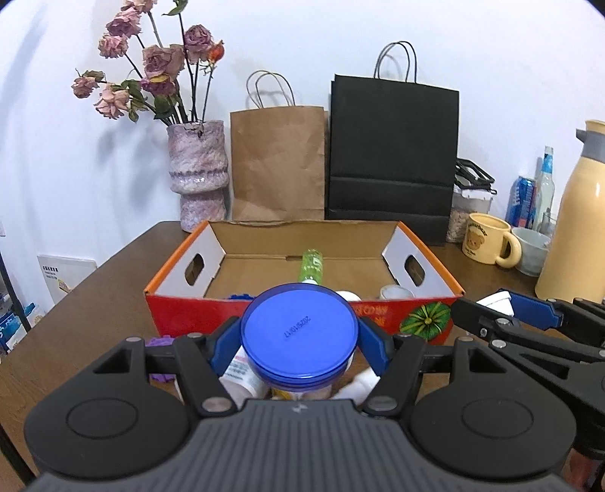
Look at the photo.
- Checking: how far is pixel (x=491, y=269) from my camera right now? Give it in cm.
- 45.5 cm from the camera.
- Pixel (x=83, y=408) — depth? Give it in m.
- Somewhere near 0.045 m.
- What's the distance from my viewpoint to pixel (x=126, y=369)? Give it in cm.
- I'd estimate 7.9 cm.
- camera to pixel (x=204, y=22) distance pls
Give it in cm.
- It's about 48.4 cm away.
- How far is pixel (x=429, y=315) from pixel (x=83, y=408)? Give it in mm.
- Around 288 mm, point to point.
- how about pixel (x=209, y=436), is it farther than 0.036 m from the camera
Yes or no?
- yes
